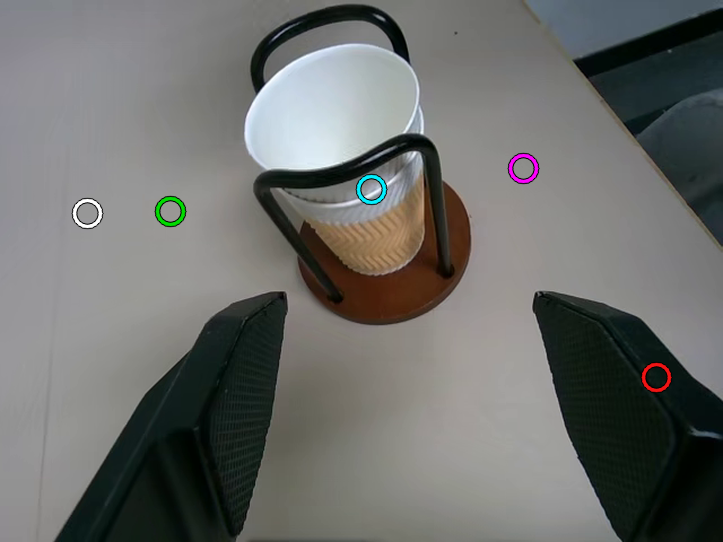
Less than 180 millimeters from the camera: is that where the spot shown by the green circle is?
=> no
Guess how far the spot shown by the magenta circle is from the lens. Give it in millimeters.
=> ~269 millimeters
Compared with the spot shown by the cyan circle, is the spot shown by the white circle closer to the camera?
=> no
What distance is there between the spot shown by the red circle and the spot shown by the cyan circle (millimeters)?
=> ~119 millimeters
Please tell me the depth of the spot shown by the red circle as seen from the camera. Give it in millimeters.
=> ~65 millimeters
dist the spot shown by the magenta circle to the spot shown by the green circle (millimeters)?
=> ~240 millimeters
